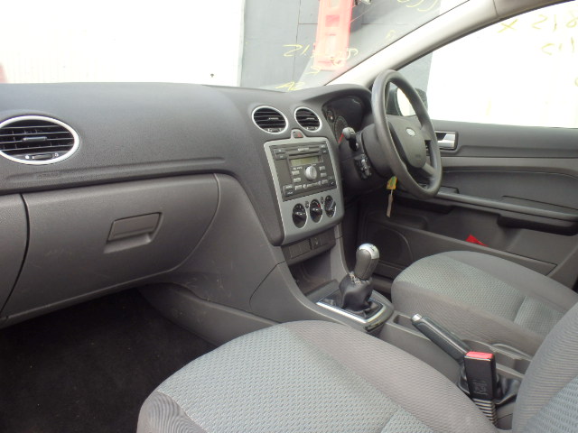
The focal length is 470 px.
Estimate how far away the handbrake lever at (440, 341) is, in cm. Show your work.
Edge pixels: (413, 315), (465, 355)
Real size ≈ 11.8 cm
Size in the image = √((465 − 413)² + (355 − 315)²) = 66 px
Distance = focal length × real size ÷ size in the image = 470 × 11.8 ÷ 66 = 84.0 cm
